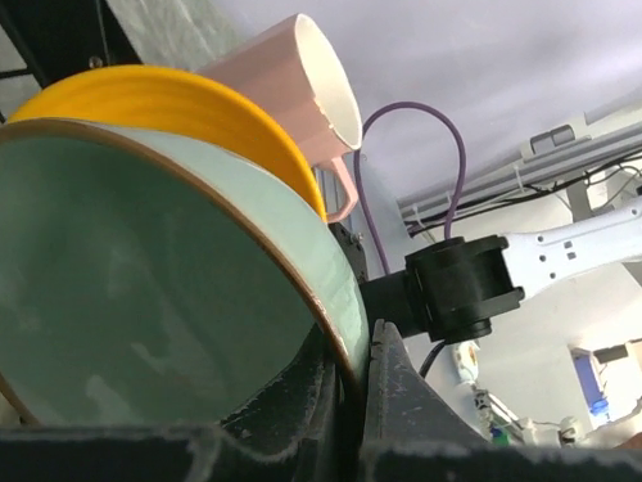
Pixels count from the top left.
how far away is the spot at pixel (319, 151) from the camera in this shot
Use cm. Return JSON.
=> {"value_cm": 32.8}
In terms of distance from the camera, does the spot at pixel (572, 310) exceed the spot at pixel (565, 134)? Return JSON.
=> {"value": true}
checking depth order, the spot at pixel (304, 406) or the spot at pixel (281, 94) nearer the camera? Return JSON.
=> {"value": "spot at pixel (304, 406)"}
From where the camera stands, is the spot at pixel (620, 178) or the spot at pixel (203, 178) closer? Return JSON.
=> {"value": "spot at pixel (203, 178)"}
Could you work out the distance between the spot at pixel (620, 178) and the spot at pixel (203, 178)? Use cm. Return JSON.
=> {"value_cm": 81.7}
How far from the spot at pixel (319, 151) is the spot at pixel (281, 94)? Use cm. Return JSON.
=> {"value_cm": 3.9}
